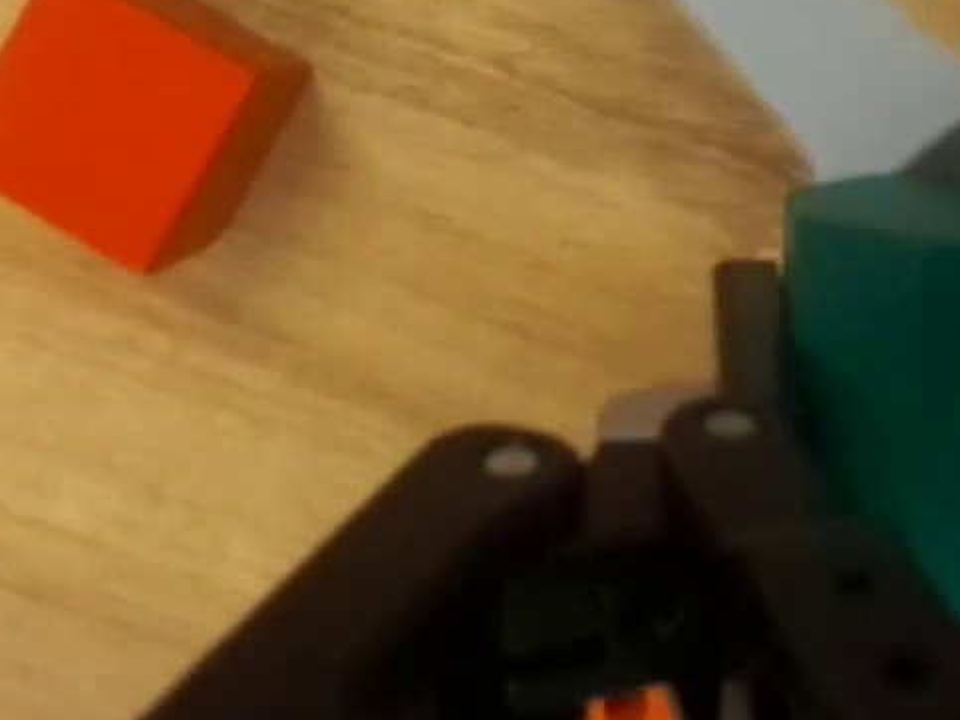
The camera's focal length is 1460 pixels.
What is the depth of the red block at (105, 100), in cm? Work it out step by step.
Physical size ≈ 3.9 cm
Opposite edges: (5, 42), (250, 185)
Apparent size = sqrt((250 - 5)^2 + (185 - 42)^2) = 284 px
Depth = focal length * physical size / apparent size = 1460 * 3.9 / 284 = 20.0 cm
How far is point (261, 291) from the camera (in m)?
0.228
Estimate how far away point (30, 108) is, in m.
0.196
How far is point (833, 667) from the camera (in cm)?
8.8
